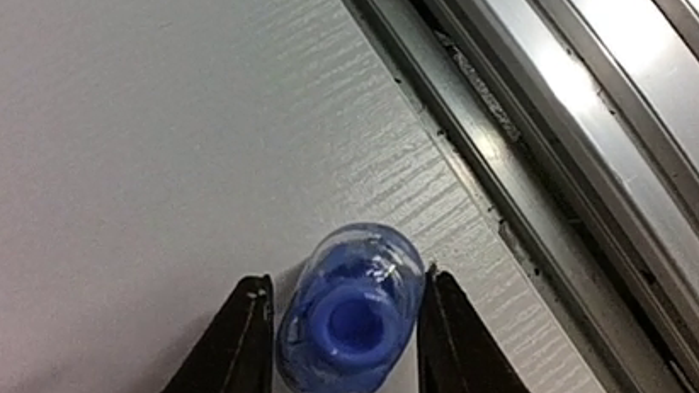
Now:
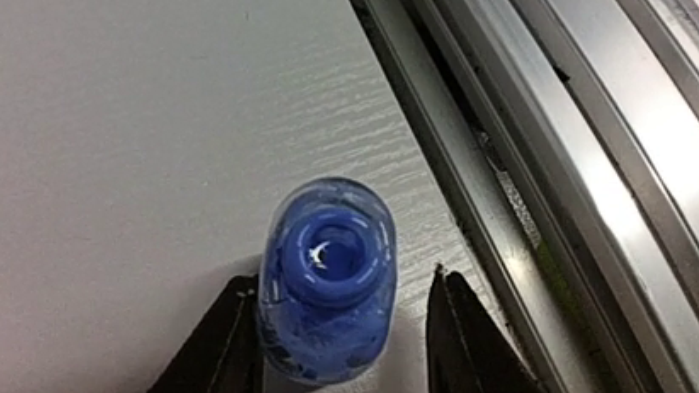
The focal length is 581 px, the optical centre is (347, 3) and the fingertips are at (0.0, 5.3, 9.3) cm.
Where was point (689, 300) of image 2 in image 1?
[665, 183]
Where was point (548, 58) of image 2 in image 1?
out of view
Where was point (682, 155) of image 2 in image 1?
[644, 43]
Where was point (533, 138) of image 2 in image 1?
[495, 45]
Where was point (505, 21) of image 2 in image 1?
out of view
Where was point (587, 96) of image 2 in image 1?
out of view
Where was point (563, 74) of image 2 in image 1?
out of view
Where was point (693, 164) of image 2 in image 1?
[655, 50]
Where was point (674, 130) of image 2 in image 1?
[633, 19]
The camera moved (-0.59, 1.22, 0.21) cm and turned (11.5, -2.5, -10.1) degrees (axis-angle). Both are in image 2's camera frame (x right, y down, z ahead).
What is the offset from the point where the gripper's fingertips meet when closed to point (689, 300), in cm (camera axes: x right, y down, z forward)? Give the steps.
Match in image 1: (665, 183)
Lens distortion: too large to triangulate
Estimated depth ~ 9.8 cm
Right of the camera ~ 7.3 cm
Down from the camera ~ 6.3 cm
From the fingertips = (right, down, depth) - fingertips = (7.3, 6.3, 9.8) - (0.0, 5.3, 9.3) = (7.3, 1.0, 0.5) cm
Between the fingers? no
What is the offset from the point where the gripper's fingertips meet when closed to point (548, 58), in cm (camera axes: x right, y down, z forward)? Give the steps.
Match in image 1: out of view, so can't triangulate
Estimated depth ~ 13.2 cm
Right of the camera ~ 4.8 cm
Down from the camera ~ 1.3 cm
From the fingertips = (right, down, depth) - fingertips = (4.8, 1.3, 13.2) - (0.0, 5.3, 9.3) = (4.8, -4.0, 3.9) cm
Between the fingers? no
